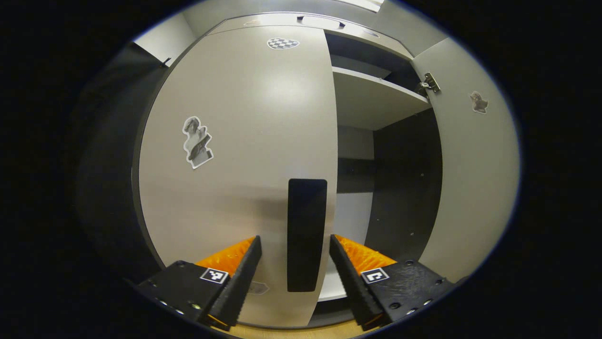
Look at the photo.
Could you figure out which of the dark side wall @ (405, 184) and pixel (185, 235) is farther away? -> the dark side wall @ (405, 184)
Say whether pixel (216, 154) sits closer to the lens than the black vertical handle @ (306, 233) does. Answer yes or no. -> no
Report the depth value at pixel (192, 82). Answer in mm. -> 120 mm
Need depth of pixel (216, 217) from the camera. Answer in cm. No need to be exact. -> 12 cm
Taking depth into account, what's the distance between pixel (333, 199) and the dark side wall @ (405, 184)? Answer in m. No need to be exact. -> 0.28 m
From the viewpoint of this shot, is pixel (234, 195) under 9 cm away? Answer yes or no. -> no
